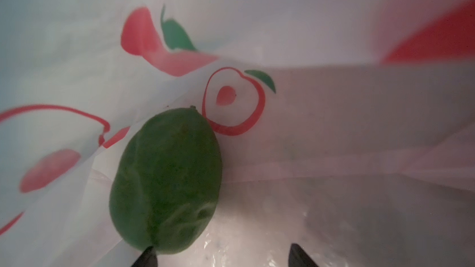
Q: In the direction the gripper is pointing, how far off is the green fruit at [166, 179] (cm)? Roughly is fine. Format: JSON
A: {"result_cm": 2}
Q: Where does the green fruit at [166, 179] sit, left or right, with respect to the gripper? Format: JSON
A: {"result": "left"}
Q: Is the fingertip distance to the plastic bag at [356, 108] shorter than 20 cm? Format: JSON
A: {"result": true}
